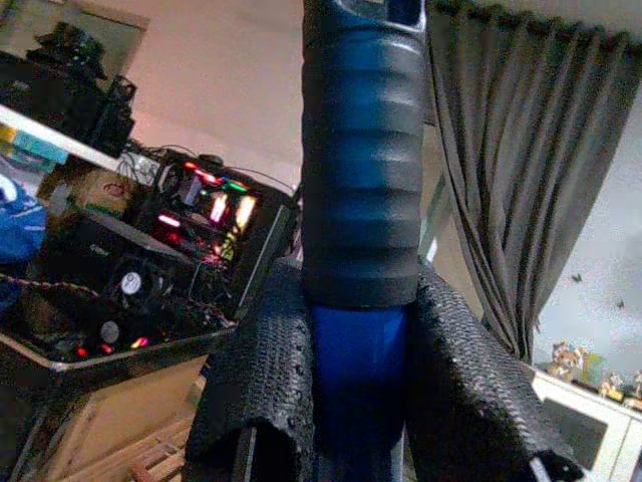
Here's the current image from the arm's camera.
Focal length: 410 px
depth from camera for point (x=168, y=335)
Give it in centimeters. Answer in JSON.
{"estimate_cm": 94.6}
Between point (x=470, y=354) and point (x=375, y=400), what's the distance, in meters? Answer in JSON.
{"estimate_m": 0.020}
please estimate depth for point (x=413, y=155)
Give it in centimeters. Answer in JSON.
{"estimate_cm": 7.0}
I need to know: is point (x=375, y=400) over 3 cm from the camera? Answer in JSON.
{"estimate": true}
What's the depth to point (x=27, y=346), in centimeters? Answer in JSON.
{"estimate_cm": 62.4}
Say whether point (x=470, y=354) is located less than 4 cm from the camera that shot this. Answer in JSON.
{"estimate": false}
